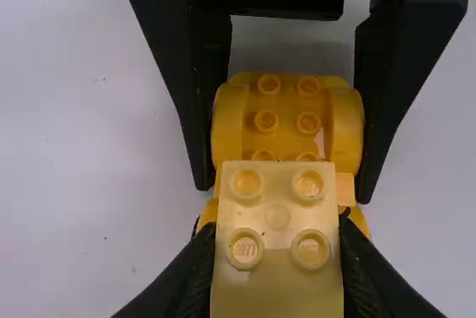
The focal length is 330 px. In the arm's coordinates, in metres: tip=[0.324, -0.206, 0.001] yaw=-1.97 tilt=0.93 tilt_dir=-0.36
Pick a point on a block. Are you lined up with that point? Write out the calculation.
Block: at (277, 280)
Spot straight below the gripper: (278, 238)
Offset right in the image ≈ 0.000 m
Offset up in the image ≈ -0.011 m
Image right, in the arm's axes = (cos(yaw), sin(yaw)) = (cos(-1.97), sin(-1.97)) = (-0.389, -0.921)
Image up, in the arm's axes = (-sin(yaw), cos(yaw)) = (0.921, -0.389)
Move = offset right · image right + offset up · image up = 0.000 · (-0.389, -0.921) + (-0.011) · (0.921, -0.389) = (-0.010, 0.004) m
Goal = tip + move = (0.324, -0.206) + (-0.010, 0.004) = (0.314, -0.202) m
Distance to move = √((-0.010)² + 0.004²) = 0.011 m
Lined up (within 0.02 m)? 0.011 < 0.02, so yes
